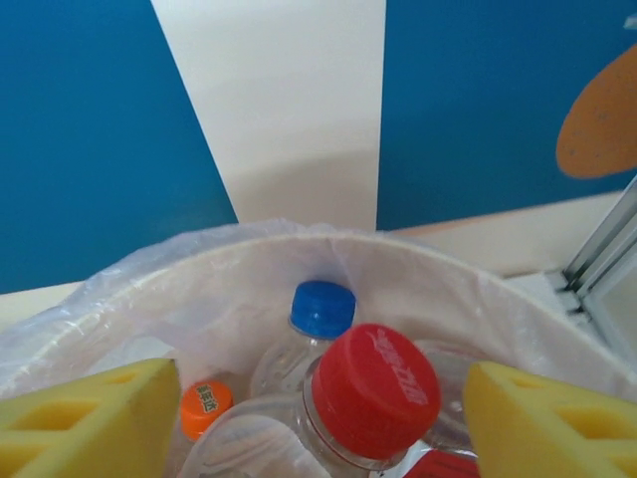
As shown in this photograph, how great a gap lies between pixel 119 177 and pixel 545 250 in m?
0.452

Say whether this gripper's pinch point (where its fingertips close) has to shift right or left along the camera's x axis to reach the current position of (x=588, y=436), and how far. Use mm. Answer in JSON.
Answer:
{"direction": "right", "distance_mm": 48}

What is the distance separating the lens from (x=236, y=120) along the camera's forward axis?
0.859ft

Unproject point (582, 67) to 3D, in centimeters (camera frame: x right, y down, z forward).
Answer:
(18.2, -11.7, 26.4)

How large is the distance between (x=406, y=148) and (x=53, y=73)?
0.772ft

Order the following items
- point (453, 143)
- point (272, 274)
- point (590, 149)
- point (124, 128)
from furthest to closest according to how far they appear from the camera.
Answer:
point (590, 149)
point (453, 143)
point (124, 128)
point (272, 274)

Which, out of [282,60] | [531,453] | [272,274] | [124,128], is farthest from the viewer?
[124,128]

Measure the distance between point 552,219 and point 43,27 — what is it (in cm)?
45.0

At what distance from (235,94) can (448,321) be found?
184mm

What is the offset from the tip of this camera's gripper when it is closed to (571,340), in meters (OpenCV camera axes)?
(0.091, 0.003, 0.045)

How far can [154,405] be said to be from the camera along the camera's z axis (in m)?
0.081

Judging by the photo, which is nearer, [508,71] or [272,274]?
[272,274]

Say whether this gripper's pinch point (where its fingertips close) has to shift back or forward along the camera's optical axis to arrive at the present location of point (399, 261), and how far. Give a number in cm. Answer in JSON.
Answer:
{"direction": "forward", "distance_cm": 9.0}

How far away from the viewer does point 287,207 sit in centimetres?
33.7

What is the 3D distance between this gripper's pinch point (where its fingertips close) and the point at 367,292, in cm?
11.8

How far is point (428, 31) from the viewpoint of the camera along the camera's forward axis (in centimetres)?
23.0

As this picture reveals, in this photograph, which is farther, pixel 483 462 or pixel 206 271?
pixel 206 271

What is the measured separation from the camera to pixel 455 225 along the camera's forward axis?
393mm

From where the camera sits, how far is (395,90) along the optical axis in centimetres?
25.9

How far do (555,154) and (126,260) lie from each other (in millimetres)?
338

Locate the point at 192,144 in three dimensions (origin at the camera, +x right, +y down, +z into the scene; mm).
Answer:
(-87, -66, 273)

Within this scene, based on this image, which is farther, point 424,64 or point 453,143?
point 453,143

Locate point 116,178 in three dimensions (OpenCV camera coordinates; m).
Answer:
(-0.147, -0.045, 0.287)

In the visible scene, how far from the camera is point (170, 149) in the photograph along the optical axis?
273 mm

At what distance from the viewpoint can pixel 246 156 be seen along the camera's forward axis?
0.287m

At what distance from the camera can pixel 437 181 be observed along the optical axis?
13.27 inches

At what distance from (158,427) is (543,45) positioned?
29.3 cm
